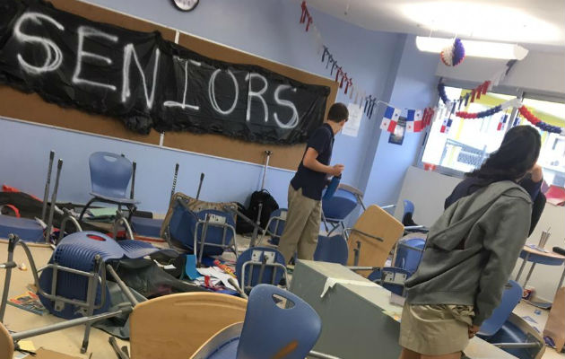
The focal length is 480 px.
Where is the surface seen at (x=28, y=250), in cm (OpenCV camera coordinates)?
(-121, 34, 230)

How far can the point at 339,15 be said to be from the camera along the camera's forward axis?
5.98 m

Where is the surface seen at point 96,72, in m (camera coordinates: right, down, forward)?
(-1.82, -1.05, 4.72)

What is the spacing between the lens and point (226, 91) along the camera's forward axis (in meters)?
5.61

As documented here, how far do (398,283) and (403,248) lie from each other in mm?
1097

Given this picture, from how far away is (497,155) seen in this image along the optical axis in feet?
6.44

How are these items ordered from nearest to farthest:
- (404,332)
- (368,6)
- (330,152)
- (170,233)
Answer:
(404,332)
(330,152)
(170,233)
(368,6)

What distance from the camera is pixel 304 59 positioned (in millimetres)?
6145

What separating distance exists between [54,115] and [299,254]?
2.73m

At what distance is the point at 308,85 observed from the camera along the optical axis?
6.23 meters

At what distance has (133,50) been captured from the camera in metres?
4.87

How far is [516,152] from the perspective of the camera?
1904 millimetres

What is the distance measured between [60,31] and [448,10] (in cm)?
367

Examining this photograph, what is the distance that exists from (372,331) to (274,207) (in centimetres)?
372

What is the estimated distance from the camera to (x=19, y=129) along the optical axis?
4.50 metres

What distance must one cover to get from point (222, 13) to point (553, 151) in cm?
449

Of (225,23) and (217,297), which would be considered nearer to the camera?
(217,297)

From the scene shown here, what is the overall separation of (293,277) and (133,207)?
6.87 feet

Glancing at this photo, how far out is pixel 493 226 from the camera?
1.83 meters

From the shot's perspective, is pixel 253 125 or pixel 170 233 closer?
pixel 170 233

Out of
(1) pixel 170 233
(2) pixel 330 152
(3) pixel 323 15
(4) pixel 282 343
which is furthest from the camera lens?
(3) pixel 323 15

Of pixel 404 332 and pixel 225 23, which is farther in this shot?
pixel 225 23

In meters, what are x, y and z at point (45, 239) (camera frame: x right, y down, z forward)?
(-1.85, 0.46, 3.77)
